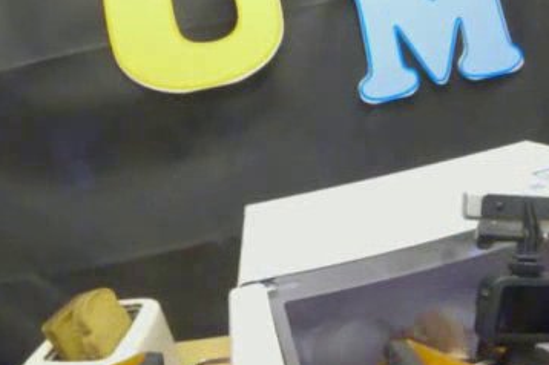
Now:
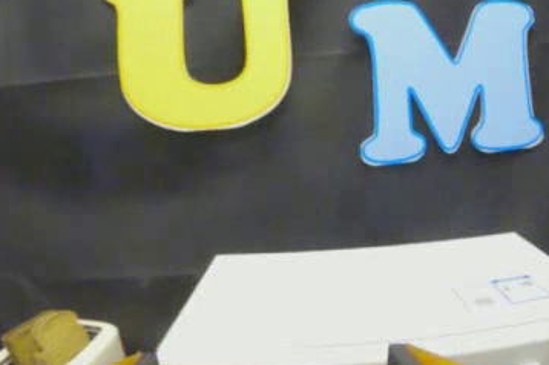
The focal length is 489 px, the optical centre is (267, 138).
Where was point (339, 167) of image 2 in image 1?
[340, 111]
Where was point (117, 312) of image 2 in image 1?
[147, 289]
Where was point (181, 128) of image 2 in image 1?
[182, 89]
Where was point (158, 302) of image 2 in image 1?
[184, 274]
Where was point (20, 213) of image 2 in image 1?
[26, 203]
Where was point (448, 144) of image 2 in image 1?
[439, 76]
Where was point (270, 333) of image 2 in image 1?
[357, 247]
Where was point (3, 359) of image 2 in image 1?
[47, 352]
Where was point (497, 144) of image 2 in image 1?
[483, 71]
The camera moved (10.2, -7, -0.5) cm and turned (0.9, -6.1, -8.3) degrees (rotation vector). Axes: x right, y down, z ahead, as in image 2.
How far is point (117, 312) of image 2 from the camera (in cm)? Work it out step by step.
Match in image 1: (147, 289)
Lens distortion: too large to triangulate
Depth by eye ≈ 78.9 cm
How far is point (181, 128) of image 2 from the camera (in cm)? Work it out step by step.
Match in image 1: (182, 89)
Lens distortion: too large to triangulate
Depth by eye ≈ 80.0 cm
